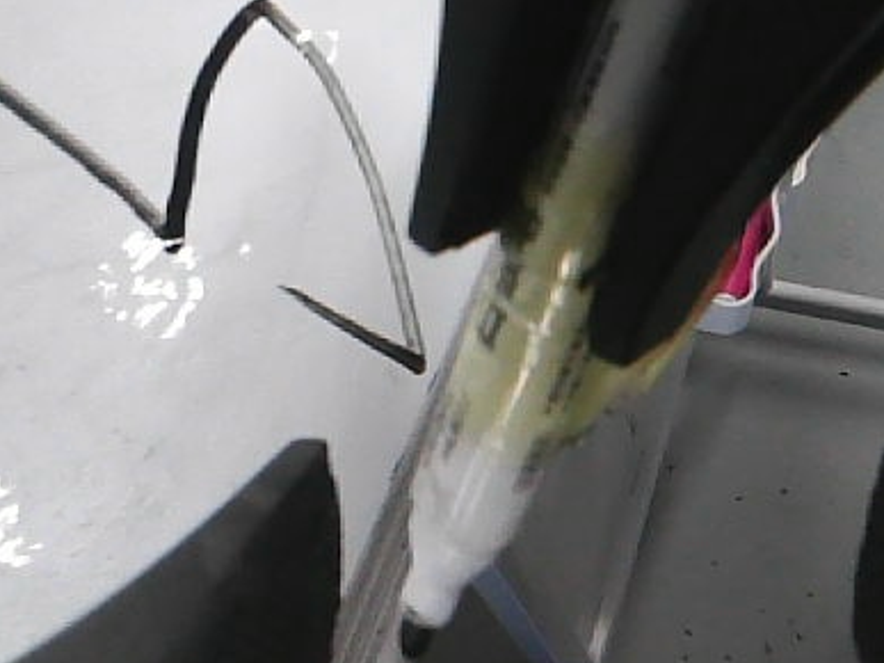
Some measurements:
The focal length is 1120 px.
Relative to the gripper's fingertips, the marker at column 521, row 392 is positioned 0.9 centimetres left, 0.5 centimetres up and 1.8 centimetres forward.
